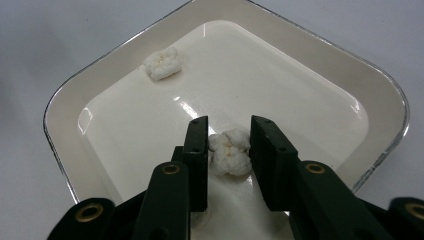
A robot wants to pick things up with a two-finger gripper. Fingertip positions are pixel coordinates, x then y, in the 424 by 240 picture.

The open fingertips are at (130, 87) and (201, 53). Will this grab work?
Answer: Yes

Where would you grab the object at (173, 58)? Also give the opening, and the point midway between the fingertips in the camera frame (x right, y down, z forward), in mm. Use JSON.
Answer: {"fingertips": [[134, 82], [195, 53]], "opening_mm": 46, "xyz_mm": [-32, -35, 149]}

